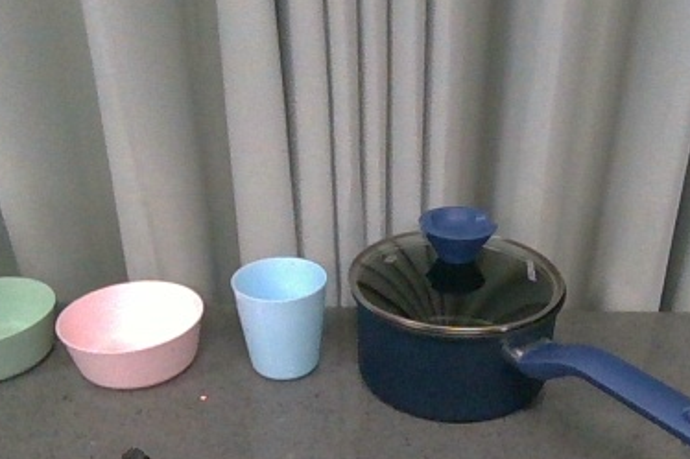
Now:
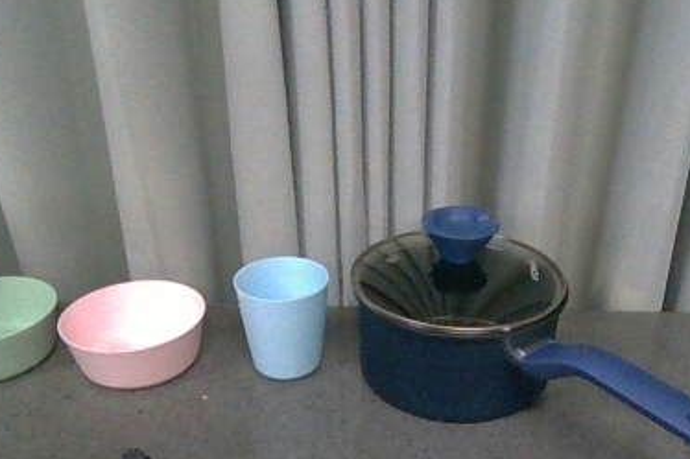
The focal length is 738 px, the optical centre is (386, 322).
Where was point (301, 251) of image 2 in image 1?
[299, 252]
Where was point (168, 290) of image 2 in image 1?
[166, 290]
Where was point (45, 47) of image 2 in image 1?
[43, 48]
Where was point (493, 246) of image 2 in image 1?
[490, 246]
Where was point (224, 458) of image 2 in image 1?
[222, 458]
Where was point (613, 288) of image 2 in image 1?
[610, 288]
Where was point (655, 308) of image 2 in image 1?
[653, 308]
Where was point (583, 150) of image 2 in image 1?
[581, 150]
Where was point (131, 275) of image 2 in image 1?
[129, 276]
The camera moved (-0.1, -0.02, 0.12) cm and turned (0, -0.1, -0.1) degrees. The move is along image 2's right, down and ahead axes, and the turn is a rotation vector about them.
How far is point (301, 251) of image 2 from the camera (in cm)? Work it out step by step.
Match in image 1: (299, 252)
Lens distortion: small
Corrected for the turn = (299, 252) rotated by (0, 0.1, 0.1) degrees = (300, 252)
Shift in x = 300 - 301 = -1 px, too small to triangulate
Estimated depth ≈ 69.3 cm
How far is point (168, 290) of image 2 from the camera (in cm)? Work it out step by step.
Match in image 1: (166, 290)
Lens distortion: small
Corrected for the turn = (166, 290) rotated by (0, 0.1, 0.1) degrees = (167, 290)
Shift in x = 167 - 168 = -1 px, too small to triangulate
Estimated depth ≈ 65.9 cm
